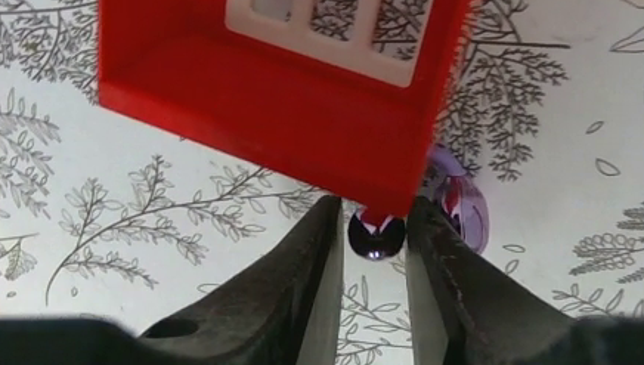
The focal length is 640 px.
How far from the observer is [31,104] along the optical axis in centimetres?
18.3

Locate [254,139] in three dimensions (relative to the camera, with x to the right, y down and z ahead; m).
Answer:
(-0.012, -0.008, 0.120)

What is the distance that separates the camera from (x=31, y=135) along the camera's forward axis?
189 mm

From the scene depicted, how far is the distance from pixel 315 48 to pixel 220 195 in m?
0.05

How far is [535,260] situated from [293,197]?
0.202 ft

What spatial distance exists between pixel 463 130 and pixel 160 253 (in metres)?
0.10

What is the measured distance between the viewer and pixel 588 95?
0.12m

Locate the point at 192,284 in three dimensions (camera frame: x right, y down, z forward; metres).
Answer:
(-0.038, 0.030, 0.196)

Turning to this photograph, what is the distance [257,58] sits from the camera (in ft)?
0.46

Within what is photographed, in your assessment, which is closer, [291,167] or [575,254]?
[291,167]

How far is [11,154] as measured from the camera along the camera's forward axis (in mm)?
197

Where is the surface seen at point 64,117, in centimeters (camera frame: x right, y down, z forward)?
(-7.0, -1.8, 18.1)

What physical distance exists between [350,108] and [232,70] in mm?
26

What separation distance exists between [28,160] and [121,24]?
0.297 ft

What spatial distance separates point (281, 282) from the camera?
0.309ft

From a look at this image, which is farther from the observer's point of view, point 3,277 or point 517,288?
point 3,277

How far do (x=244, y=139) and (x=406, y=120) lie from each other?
0.03 metres

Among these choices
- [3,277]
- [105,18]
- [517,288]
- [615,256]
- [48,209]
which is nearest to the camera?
[517,288]

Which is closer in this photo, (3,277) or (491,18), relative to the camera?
(491,18)

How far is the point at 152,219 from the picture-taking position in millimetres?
188

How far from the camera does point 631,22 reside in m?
0.11

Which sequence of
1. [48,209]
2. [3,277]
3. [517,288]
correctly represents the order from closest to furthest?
[517,288], [48,209], [3,277]

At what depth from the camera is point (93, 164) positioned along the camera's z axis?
0.610 feet
